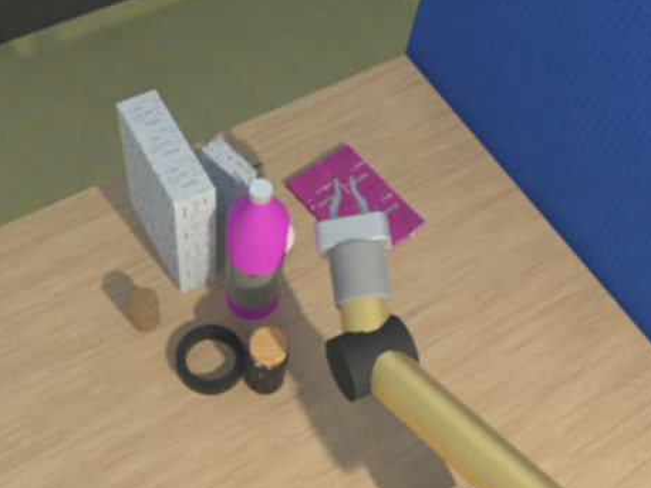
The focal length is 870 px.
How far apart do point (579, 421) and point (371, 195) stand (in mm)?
503

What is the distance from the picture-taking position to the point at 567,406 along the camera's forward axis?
1.36 metres

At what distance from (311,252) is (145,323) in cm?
30.4

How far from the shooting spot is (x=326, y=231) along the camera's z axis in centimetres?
113.7

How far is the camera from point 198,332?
52.39 inches

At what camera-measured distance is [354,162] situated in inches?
60.57

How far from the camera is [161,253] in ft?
4.59

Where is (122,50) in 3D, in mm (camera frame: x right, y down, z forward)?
(-644, -615, 2741)

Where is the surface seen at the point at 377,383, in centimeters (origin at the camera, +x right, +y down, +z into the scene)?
(6.3, 16.9, 105.3)

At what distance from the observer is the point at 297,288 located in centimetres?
141.5

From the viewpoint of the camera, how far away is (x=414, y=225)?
1.49 meters

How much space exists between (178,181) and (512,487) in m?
0.59

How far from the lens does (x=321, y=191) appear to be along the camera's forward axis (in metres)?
1.50
